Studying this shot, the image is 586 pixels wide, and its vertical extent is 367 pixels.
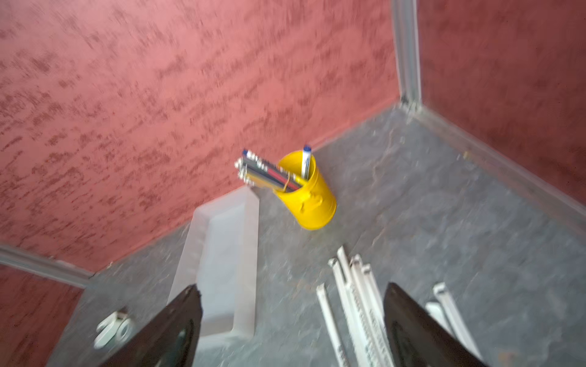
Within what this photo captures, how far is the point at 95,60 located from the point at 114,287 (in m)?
0.605

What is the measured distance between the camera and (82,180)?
20.58 inches

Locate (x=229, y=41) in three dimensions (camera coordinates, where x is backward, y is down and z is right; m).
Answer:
(-0.403, -0.255, -0.117)

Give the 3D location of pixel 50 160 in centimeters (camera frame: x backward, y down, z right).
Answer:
(-48.0, -4.4, -56.0)

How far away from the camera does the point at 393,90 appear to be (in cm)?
52.7

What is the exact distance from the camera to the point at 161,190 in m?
0.584

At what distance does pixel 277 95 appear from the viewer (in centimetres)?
48.3

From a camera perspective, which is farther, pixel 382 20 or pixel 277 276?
pixel 382 20

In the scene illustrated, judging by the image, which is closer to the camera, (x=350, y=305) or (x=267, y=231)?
(x=350, y=305)

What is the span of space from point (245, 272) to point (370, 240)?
0.795 feet

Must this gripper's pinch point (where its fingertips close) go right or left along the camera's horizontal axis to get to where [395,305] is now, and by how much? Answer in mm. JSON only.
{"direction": "right", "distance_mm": 43}

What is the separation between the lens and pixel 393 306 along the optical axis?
8.6cm

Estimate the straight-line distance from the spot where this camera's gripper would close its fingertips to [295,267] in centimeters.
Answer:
31.2

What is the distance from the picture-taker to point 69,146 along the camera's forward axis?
1.536 ft

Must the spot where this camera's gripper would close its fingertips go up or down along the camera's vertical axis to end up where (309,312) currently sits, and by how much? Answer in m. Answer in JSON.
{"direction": "down", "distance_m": 0.147}

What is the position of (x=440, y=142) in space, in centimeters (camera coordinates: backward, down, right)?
(-39.7, -6.8, 29.2)

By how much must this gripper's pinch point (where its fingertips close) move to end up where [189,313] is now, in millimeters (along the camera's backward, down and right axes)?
(9, 1, -42)

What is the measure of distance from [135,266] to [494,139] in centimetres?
95.1

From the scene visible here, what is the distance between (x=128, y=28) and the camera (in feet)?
1.200

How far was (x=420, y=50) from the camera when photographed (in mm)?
436

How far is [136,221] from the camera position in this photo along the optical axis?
635 mm

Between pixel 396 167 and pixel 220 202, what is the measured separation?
421 millimetres

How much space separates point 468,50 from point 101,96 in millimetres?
689

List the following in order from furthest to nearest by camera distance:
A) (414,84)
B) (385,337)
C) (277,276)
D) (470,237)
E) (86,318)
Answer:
1. (86,318)
2. (414,84)
3. (277,276)
4. (470,237)
5. (385,337)

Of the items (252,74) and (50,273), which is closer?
(252,74)

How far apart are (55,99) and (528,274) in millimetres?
812

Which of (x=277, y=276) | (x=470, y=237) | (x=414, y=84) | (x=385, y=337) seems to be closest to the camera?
(x=385, y=337)
